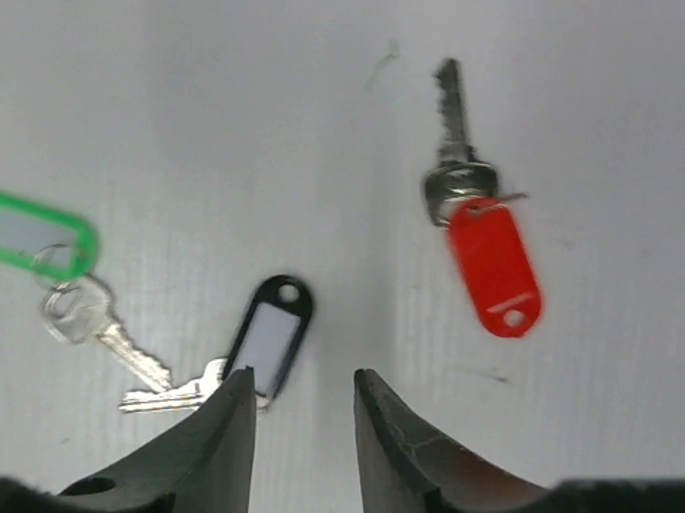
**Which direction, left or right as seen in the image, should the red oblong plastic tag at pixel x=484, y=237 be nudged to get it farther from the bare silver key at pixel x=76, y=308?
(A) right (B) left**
A

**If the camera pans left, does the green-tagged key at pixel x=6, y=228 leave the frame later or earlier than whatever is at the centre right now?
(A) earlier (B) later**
B

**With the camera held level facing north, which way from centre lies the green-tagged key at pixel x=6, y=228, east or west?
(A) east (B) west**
B

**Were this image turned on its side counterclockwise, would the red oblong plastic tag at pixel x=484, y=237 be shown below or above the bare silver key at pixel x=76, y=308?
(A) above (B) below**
A

